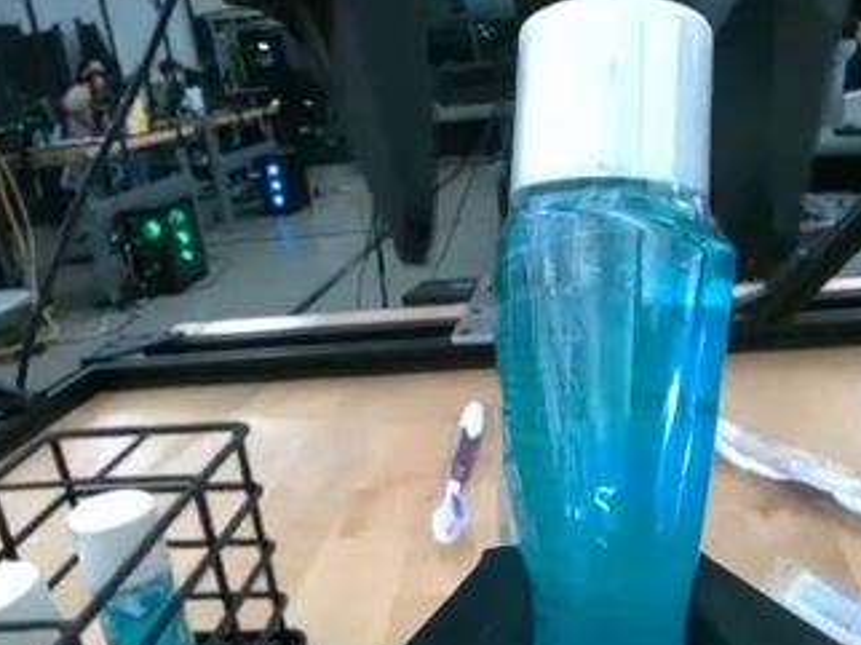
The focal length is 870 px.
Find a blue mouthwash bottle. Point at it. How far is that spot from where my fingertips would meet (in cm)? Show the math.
Where the fingertips would meet: at (587, 577), depth ≈ 11.0 cm
Blue mouthwash bottle: at (600, 418), depth ≈ 8.9 cm
Forward = object depth - fingertip depth = 8.9 - 11.0 = -2.1 cm
Right of the fingertips ≈ -0.1 cm
Down from the fingertips ≈ -2.0 cm
Distance = √(forward² + right² + down²) = √((-2.1)² + (-0.1)² + (-2.0)²) = 2.9 cm
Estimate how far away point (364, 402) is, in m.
0.589
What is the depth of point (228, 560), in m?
0.409
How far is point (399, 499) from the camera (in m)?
0.451
